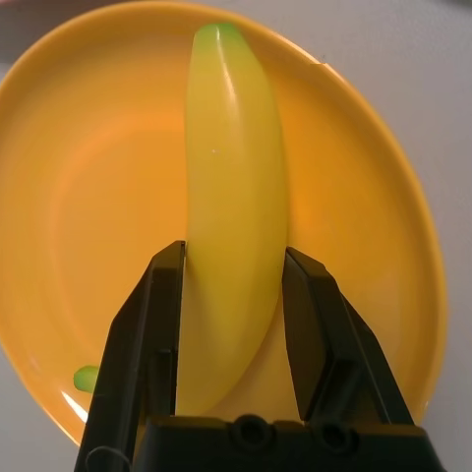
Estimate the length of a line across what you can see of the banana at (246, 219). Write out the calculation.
Real size ≈ 3.1 cm
Edge pixels: (187, 218), (290, 220)
Apparent size = √((290 − 187)² + (220 − 218)²) = 103 px
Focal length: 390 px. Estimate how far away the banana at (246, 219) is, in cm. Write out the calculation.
Distance from the camera = focal length × real size / apparent size = 390 × 3.1 / 103 = 11.7 cm
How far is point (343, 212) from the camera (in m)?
0.125
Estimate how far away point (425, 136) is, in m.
0.110
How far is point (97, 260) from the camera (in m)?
0.178
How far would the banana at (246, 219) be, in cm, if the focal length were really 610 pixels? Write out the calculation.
Distance from the camera = focal length × real size / apparent size = 610 × 3.1 / 103 = 18.4 cm
